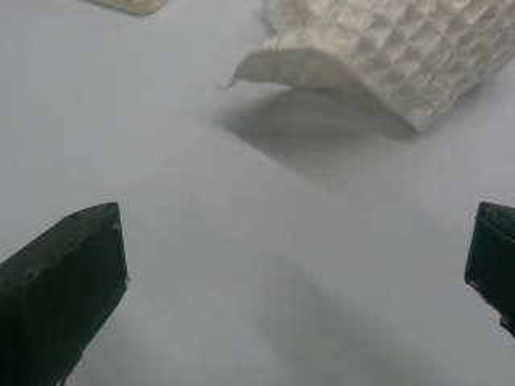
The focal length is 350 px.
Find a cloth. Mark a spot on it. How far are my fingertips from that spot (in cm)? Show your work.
Where the fingertips would meet: at (290, 213), depth ≈ 11.2 cm
Cloth: at (407, 55), depth ≈ 15.2 cm
Forward = object depth − fingertip depth = 15.2 − 11.2 = 4.0 cm
Right of the fingertips ≈ 5.4 cm
Down from the fingertips ≈ -6.6 cm
Distance = √(forward² + right² + down²) = √(4.0² + 5.4² + (-6.6)²) = 9.4 cm
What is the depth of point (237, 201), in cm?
16.4
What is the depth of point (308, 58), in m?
0.156
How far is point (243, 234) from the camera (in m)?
0.156
